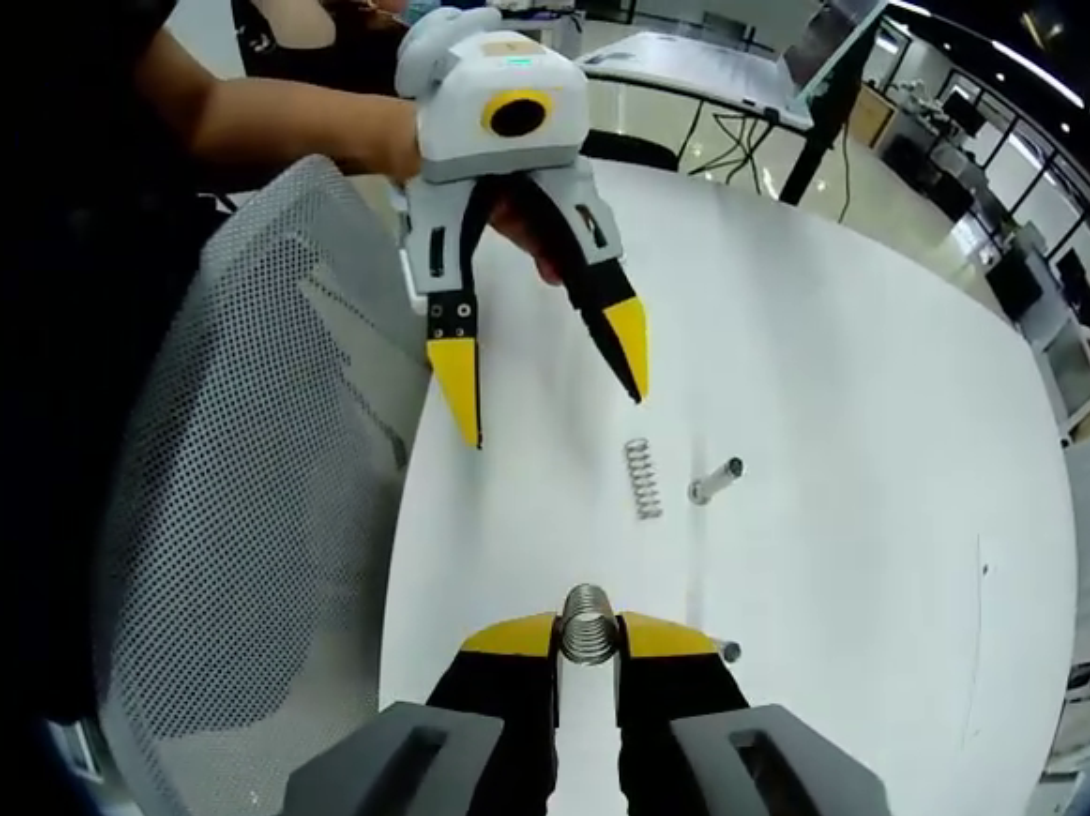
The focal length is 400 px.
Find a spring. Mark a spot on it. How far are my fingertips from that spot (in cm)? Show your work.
Where the fingertips would meet: at (586, 627), depth ~ 12.5 cm
Spring: at (640, 468), depth ~ 26.0 cm
Ahead = object depth - fingertip depth = 26.0 - 12.5 = 13.5 cm
Right of the fingertips ~ 4.0 cm
Down from the fingertips ~ -4.7 cm
Straight-line distance = sqrt(ahead**2 + right**2 + down**2) = sqrt(13.5**2 + 4.0**2 + (-4.7)**2) = 14.8 cm
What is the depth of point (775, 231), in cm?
38.5
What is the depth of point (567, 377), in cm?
28.4
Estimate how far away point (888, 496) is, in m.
0.266
